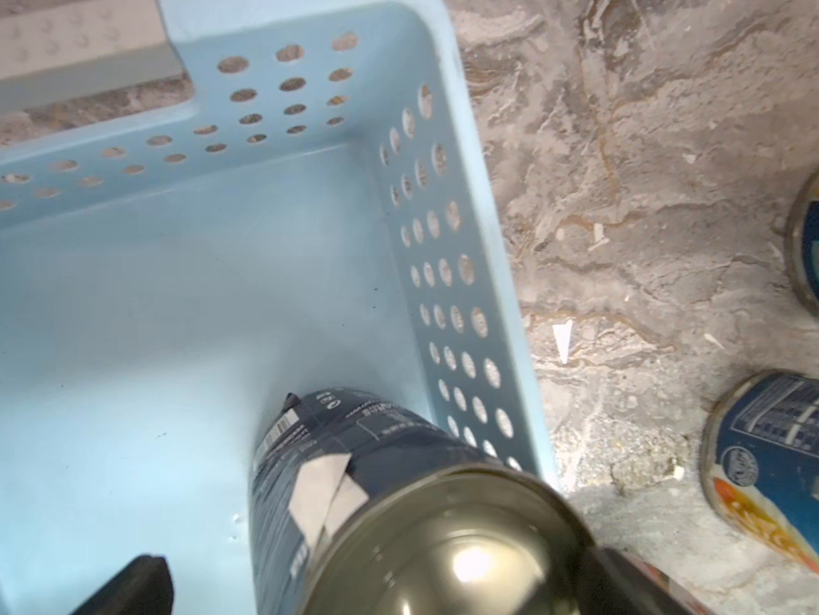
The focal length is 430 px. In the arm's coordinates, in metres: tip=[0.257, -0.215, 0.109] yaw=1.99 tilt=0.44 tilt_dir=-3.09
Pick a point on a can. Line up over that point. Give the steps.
Can: pixel (464, 568)
Spot straight below the gripper: (374, 566)
Error right in the image ≈ 0.016 m
Error up in the image ≈ 0.005 m
Image right, in the arm's axes = (cos(yaw), sin(yaw)) = (cos(1.99), sin(1.99)) = (-0.407, 0.913)
Image up, in the arm's axes = (-sin(yaw), cos(yaw)) = (-0.913, -0.407)
Move = error right · image right + error up · image up = 0.016 · (-0.407, 0.913) + 0.005 · (-0.913, -0.407) = (-0.011, 0.013) m
Goal = tip + move = (0.257, -0.215) + (-0.011, 0.013) = (0.246, -0.202) m
Length of the move = √((-0.011)² + 0.013²) = 0.017 m
Lined up before the move (within 0.02 m)? 0.017 < 0.02, so yes
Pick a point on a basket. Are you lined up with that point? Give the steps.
Basket: pixel (435, 207)
Spot straight below the gripper: (374, 566)
Error right in the image ≈ 0.026 m
Error up in the image ≈ 0.080 m
Image right, in the arm's axes = (cos(yaw), sin(yaw)) = (cos(1.99), sin(1.99)) = (-0.407, 0.913)
Image up, in the arm's axes = (-sin(yaw), cos(yaw)) = (-0.913, -0.407)
Move = error right · image right + error up · image up = 0.026 · (-0.407, 0.913) + 0.080 · (-0.913, -0.407) = (-0.084, -0.009) m
Goal = tip + move = (0.257, -0.215) + (-0.084, -0.009) = (0.173, -0.224) m
Length of the move = √((-0.084)² + (-0.009)²) = 0.084 m
Lined up (within 0.02 m)? 0.084 ≥ 0.02, so no
